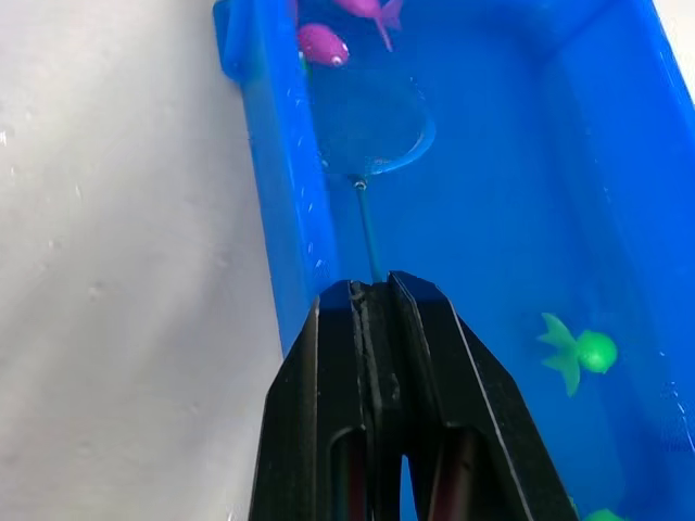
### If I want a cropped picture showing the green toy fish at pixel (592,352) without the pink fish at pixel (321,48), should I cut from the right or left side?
Left.

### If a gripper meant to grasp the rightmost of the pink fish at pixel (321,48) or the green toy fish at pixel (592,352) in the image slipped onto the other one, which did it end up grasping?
The pink fish.

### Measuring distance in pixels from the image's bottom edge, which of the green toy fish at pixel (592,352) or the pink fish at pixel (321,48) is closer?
The green toy fish.

